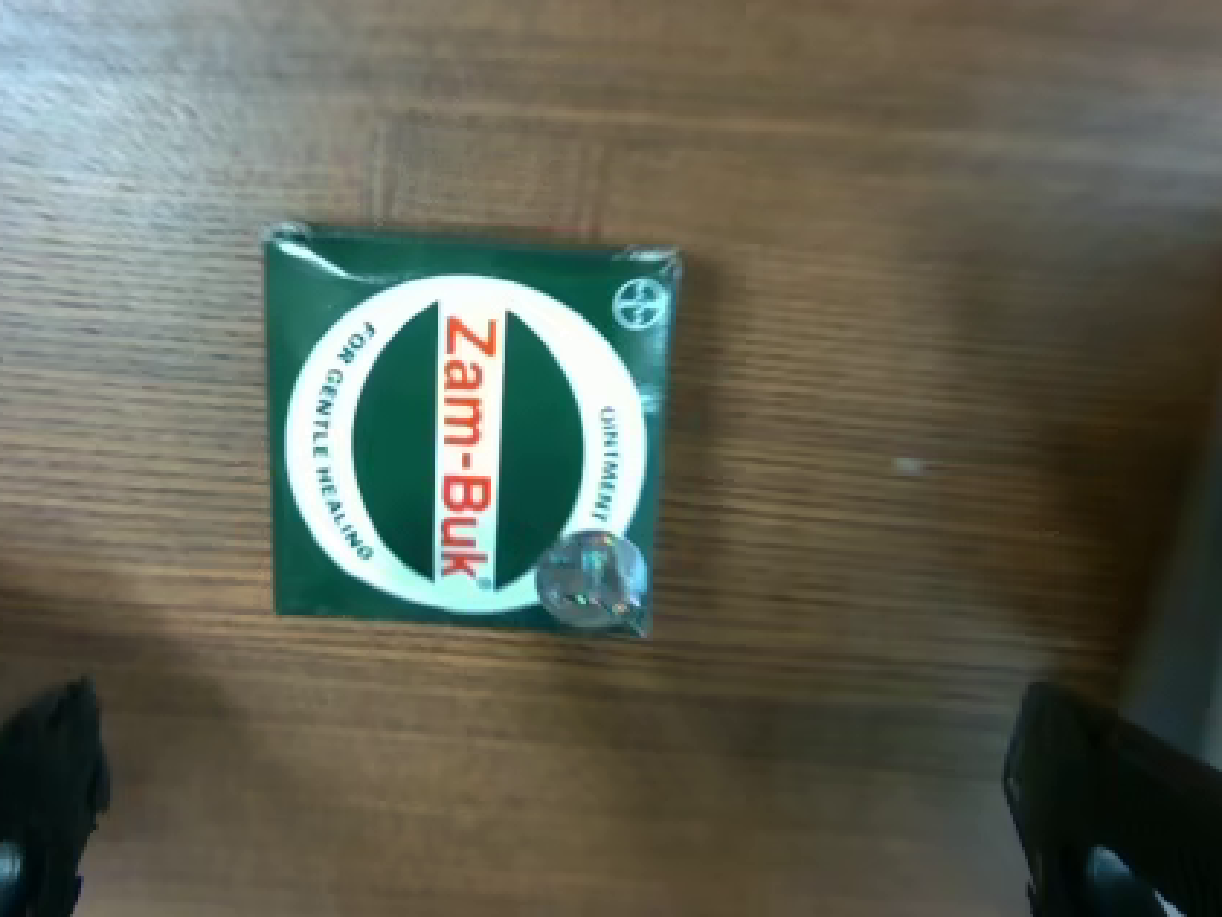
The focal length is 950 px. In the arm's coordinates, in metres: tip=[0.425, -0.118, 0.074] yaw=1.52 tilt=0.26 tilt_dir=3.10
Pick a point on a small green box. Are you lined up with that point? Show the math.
Small green box: pixel (465, 352)
Spot straight below the gripper: (562, 535)
Offset right in the image ≈ -0.015 m
Offset up in the image ≈ 0.030 m
Image right, in the arm's axes = (cos(yaw), sin(yaw)) = (cos(1.52), sin(1.52)) = (0.051, 0.999)
Image up, in the arm's axes = (-sin(yaw), cos(yaw)) = (-0.999, 0.051)
Move = offset right × image right + offset up × image up = -0.015 × (0.051, 0.999) + 0.030 × (-0.999, 0.051) = (-0.031, -0.013) m
New position = tip + move = (0.425, -0.118) + (-0.031, -0.013) = (0.394, -0.131) m
Distance to move = √((-0.031)² + (-0.013)²) = 0.034 m
Lined up (within 0.02 m)? 0.034 ≥ 0.02, so no
